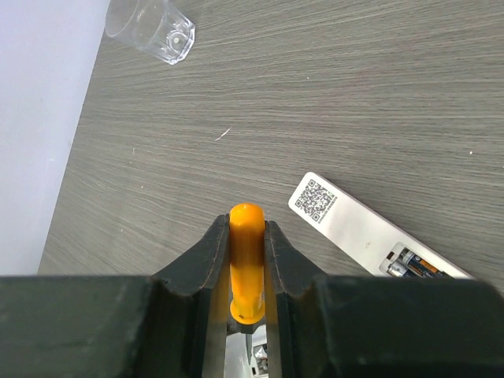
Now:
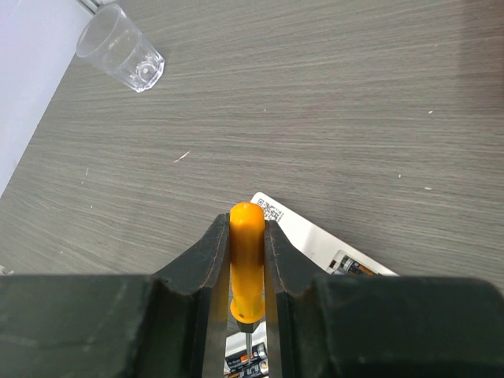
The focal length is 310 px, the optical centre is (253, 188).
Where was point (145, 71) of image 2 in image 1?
[176, 40]
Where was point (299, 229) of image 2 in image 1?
[352, 214]
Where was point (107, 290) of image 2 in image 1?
on the gripper
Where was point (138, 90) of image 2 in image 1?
[171, 62]
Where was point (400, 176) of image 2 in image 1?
[472, 152]
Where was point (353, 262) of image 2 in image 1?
[413, 256]
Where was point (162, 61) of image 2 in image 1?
[192, 27]
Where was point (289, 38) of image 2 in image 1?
out of view
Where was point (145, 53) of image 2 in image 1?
[173, 21]
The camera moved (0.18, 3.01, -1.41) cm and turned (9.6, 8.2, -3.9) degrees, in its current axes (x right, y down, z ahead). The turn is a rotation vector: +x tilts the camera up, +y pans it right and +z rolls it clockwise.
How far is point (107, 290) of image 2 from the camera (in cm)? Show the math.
Match in image 1: it moves with the camera, so can't triangulate
Estimated depth: about 3.3 cm
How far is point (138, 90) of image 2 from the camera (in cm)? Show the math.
Match in image 1: (171, 62)
Lens distortion: small
With the camera's turn undone = (171, 62) rotated by (-9.6, -8.2, 3.9) degrees = (134, 108)
Shift in y = 108 - 90 = 18 px
Pixels from centre = 108 - 188 = -80 px
Depth = (focal length * move down - pixels from centre * move ahead) / shift = (310 * 3.01 - (-80) * (-1.41)) / 18 = (933.1 - 112.8) / 18 = 820.3 / 18 = 45.6 cm
